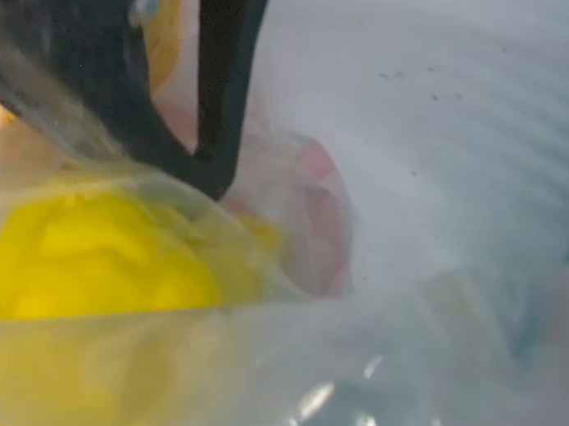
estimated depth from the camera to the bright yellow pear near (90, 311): 4 inches
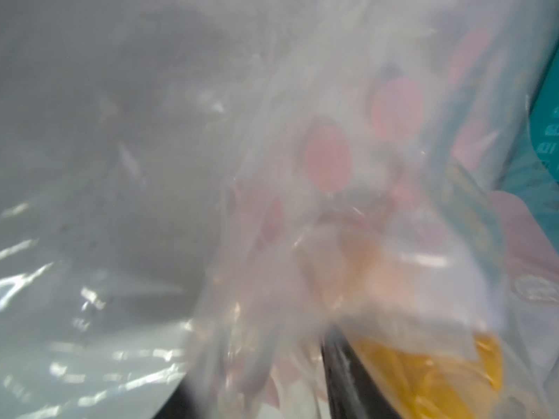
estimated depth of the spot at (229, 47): 3 inches
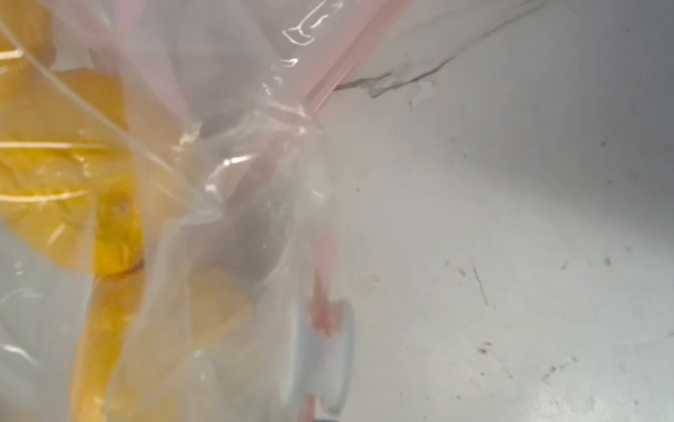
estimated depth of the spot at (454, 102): 7 inches
